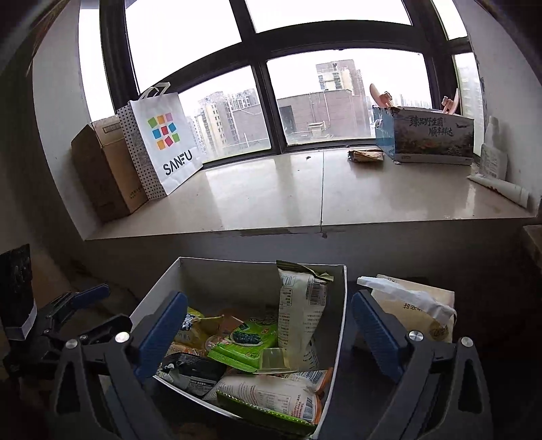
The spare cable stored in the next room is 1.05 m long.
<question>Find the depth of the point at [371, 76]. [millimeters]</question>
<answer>I'd say 551 millimeters.</answer>
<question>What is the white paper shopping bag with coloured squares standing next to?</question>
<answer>A brown cardboard box</answer>
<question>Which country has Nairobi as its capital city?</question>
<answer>Nairobi is the capital city of Kenya.</answer>
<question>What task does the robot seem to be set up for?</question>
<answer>It seems to be set up for picking packaged items out of a bin.</answer>
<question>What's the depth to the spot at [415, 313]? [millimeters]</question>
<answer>It's about 194 millimeters away.</answer>
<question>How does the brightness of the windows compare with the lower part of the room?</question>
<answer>The windows are very bright, while the lower part of the room is dark and shadowy.</answer>
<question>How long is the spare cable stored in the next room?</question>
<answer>1.05 m</answer>
